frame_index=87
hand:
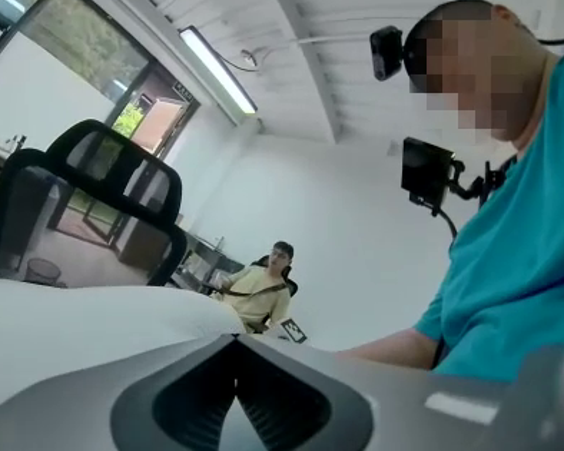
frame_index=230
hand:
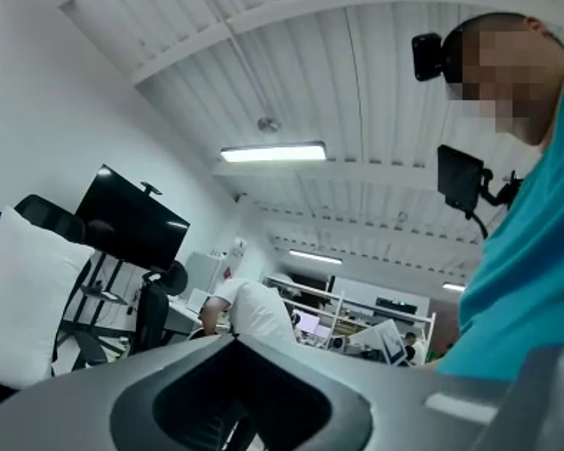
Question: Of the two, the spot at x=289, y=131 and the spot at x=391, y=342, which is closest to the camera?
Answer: The spot at x=391, y=342.

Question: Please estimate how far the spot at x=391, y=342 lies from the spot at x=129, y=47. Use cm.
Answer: Approximately 288 cm.

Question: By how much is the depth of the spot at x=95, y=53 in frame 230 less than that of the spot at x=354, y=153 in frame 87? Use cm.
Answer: 123 cm.

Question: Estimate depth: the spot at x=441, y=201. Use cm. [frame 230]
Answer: Approximately 244 cm.

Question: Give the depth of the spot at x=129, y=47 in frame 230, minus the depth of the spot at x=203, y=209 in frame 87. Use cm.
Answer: -166 cm.

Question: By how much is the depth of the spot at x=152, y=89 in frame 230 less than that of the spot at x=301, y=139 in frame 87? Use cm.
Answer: 97 cm.

